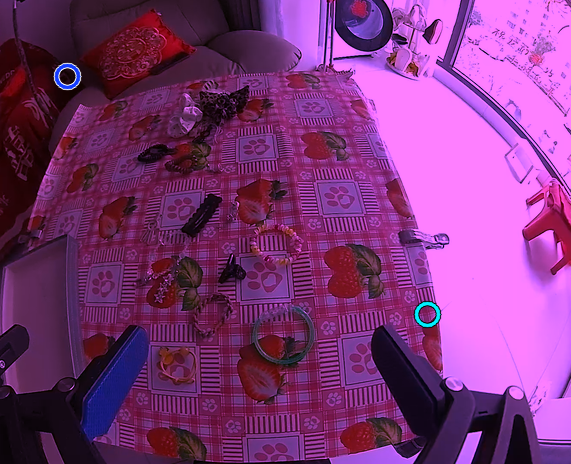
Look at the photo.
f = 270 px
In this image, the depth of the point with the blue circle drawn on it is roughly 38.4 inches.
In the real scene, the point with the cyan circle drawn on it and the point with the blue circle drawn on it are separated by 77.0 inches, point to point.
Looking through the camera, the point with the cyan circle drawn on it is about 13.1 inches away.
